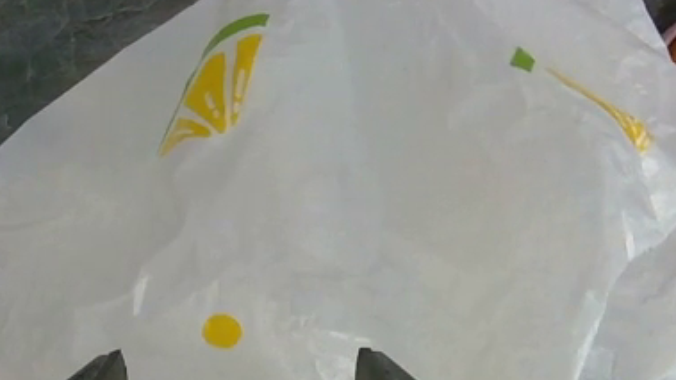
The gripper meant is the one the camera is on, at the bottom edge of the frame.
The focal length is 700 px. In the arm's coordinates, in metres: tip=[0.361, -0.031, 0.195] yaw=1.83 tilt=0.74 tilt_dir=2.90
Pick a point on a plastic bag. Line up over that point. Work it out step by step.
Plastic bag: at (437, 152)
Spot straight below the gripper: (161, 299)
Error right in the picture ≈ 0.082 m
Error up in the picture ≈ 0.040 m
Picture right, in the arm's axes = (cos(yaw), sin(yaw)) = (cos(1.83), sin(1.83)) = (-0.256, 0.967)
Picture up, in the arm's axes = (-sin(yaw), cos(yaw)) = (-0.967, -0.256)
Move = error right * picture right + error up * picture up = 0.082 * (-0.256, 0.967) + 0.040 * (-0.967, -0.256) = (-0.060, 0.069) m
Target = tip + move = (0.361, -0.031) + (-0.060, 0.069) = (0.301, 0.038) m
Distance to move = sqrt((-0.060)^2 + 0.069^2) = 0.091 m
Lined up already (within 0.02 m)? 0.091 >= 0.02, so no
